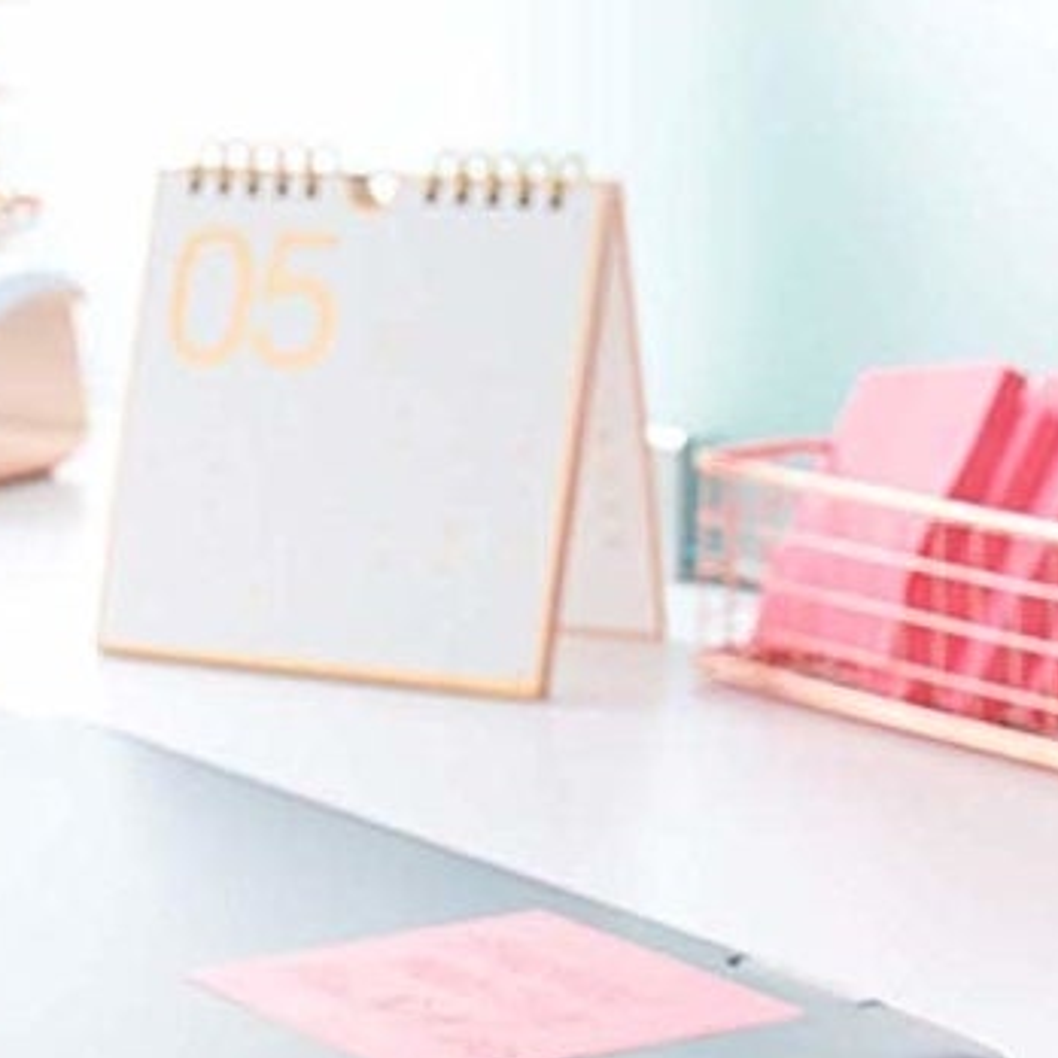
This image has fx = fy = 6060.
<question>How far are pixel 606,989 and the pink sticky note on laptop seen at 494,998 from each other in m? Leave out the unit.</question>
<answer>0.02</answer>
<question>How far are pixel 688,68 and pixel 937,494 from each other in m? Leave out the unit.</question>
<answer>0.22</answer>
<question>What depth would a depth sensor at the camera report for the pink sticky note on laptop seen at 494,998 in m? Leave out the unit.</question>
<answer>0.96</answer>
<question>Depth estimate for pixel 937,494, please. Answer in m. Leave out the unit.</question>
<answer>1.22</answer>
